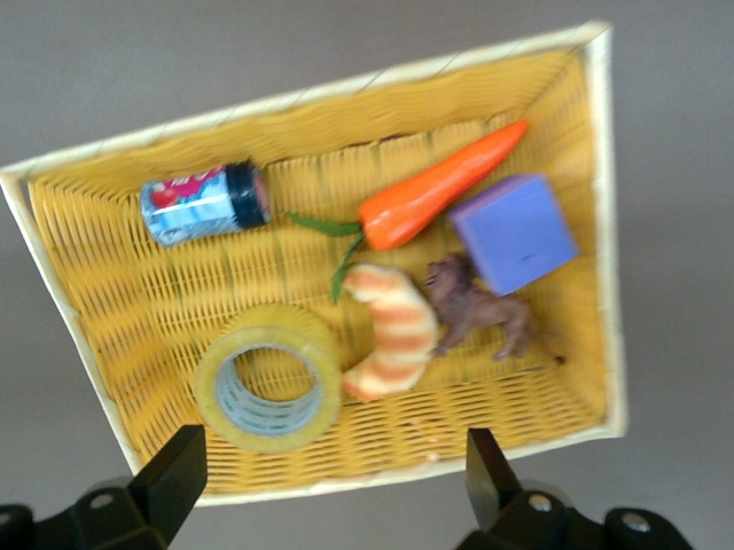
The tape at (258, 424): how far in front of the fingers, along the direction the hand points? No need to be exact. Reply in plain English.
Close to 7 inches.
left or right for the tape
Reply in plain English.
The answer is left.
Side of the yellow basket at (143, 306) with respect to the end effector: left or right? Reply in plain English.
Hmm, left.
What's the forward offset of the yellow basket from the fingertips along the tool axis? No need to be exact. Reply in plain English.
I'd say 8 inches.
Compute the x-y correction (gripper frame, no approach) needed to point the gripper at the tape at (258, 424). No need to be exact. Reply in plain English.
Go 3 inches to the left and 3 inches down.
